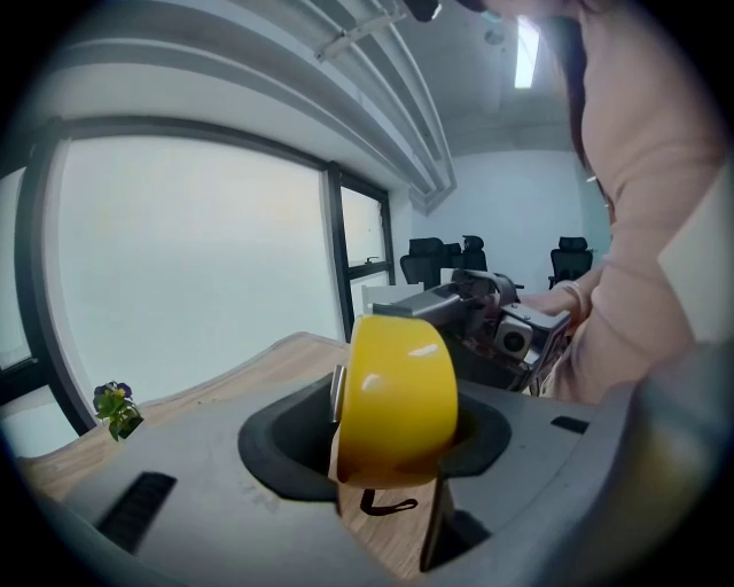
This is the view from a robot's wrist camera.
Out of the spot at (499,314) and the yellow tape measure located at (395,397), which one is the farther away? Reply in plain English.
Of the spot at (499,314) and the yellow tape measure located at (395,397), the one sitting further away is the spot at (499,314).
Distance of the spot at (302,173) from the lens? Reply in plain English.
As far as I can tell, the spot at (302,173) is 100.6 cm from the camera.
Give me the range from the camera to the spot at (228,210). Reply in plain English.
The camera depth at the spot at (228,210) is 66.3 cm.
